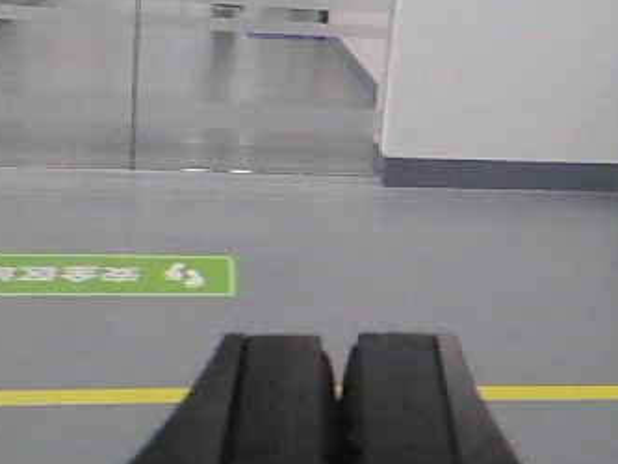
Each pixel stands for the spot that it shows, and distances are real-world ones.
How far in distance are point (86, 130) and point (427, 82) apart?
4.032 ft

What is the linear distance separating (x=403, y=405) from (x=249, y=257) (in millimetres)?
2512

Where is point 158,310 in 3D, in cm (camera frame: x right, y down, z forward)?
(-36.4, 19.0, 227.0)

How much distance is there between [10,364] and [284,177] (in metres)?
1.558

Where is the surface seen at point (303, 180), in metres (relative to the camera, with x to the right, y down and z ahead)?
(-0.018, -0.185, 3.329)

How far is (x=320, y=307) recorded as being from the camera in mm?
2338

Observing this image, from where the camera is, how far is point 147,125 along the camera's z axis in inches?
127.96

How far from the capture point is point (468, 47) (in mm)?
3218

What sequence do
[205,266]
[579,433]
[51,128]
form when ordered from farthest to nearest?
[51,128], [205,266], [579,433]

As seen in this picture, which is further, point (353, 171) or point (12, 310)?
point (353, 171)

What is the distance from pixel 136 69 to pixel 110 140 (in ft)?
0.890

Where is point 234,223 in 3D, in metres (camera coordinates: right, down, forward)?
(-0.231, -0.026, 2.877)

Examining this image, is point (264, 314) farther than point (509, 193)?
No

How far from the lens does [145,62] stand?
3178 mm

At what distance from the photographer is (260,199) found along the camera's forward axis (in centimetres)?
311.2

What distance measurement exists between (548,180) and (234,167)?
117.7cm

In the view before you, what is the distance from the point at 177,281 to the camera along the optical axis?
243.2 centimetres

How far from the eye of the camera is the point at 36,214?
284.3 centimetres

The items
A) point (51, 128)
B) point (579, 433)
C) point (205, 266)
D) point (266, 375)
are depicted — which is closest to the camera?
point (266, 375)

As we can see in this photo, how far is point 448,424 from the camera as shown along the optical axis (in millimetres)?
111

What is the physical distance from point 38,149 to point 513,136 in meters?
1.715

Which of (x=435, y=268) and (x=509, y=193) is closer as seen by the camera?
(x=435, y=268)

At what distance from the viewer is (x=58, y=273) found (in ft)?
8.010
